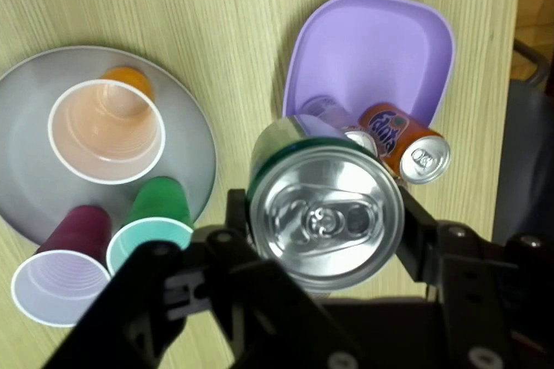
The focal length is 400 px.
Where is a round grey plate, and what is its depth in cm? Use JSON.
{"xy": [32, 188], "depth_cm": 47.5}
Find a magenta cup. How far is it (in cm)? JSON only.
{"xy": [61, 277], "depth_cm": 42.3}
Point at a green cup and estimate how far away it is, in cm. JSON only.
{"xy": [159, 221], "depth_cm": 39.0}
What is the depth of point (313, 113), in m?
0.462
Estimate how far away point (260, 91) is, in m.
0.460
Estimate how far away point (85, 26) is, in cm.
40.9
